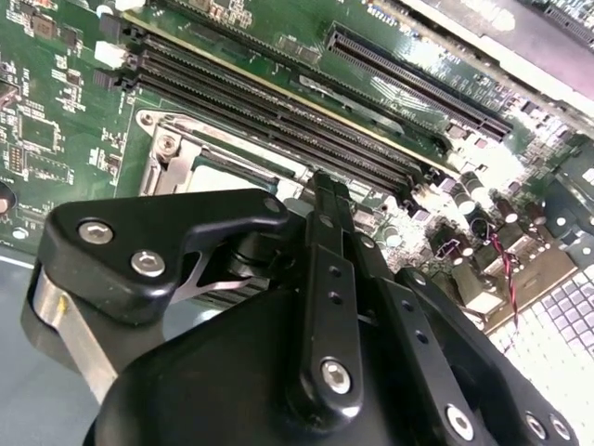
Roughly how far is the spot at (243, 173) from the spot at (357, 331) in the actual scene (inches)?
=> Roughly 4.7 in
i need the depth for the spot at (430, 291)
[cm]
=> Roughly 11.1 cm
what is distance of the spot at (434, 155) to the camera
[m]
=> Roughly 0.150 m
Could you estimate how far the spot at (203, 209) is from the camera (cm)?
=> Roughly 9.6 cm
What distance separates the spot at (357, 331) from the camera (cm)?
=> Roughly 7.5 cm
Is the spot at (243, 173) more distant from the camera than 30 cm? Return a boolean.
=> False
